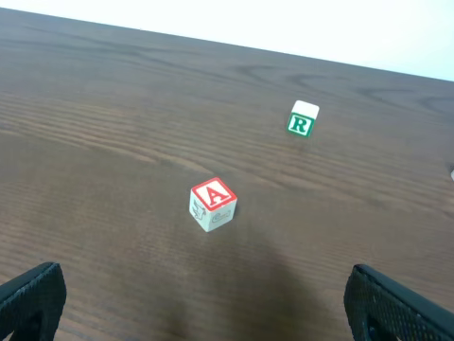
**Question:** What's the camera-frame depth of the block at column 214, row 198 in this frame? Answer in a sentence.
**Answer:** Measured from the camera, the block at column 214, row 198 is 10.3 in away.

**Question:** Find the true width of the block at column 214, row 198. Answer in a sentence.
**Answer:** To grasp the block at column 214, row 198, the gripper must open about 1.6 in.

